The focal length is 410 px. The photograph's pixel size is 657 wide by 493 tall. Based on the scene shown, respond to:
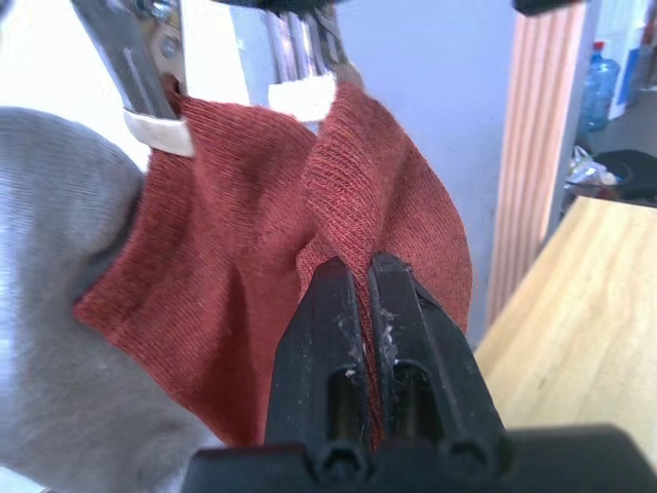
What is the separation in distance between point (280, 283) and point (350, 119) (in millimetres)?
50

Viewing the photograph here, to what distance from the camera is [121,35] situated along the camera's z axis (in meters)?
0.096

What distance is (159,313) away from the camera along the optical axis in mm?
123

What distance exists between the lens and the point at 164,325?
0.407 ft

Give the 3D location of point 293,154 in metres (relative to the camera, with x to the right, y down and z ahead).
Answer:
(-0.010, -0.024, 0.107)

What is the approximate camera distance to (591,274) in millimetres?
329

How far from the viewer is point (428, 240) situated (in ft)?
0.371

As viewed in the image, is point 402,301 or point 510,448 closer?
point 510,448

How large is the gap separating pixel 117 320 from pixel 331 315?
0.077m

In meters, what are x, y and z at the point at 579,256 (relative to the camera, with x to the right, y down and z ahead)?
(0.218, 0.009, 0.352)

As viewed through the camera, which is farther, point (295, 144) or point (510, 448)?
point (295, 144)

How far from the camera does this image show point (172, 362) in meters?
0.124

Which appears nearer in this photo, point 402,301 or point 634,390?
point 402,301

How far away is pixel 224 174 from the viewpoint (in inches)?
4.21

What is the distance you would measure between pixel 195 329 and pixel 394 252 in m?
0.068

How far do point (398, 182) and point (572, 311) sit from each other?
0.831 ft

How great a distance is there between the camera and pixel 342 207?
9.3 cm

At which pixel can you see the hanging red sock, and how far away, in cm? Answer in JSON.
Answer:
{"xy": [206, 289], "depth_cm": 12.7}
